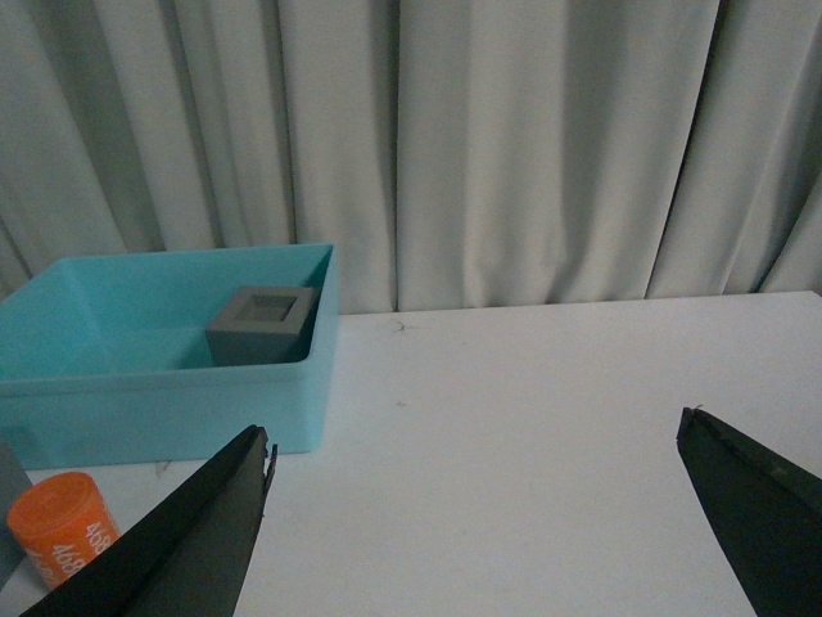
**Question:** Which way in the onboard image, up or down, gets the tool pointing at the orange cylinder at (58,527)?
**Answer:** Shift down.

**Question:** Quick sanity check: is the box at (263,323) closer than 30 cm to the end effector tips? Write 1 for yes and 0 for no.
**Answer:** 0

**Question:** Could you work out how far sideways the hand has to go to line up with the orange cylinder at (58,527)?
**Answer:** Looks like 21.7 cm left.

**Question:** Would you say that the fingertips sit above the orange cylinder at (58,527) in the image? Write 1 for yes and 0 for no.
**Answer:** 1.

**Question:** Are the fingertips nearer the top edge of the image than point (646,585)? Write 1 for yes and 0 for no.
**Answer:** 1.

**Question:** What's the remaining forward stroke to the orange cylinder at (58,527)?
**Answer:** 12.0 cm forward.

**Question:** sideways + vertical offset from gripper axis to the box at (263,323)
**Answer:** It's 14.7 cm left and 17.7 cm down in the gripper's frame.

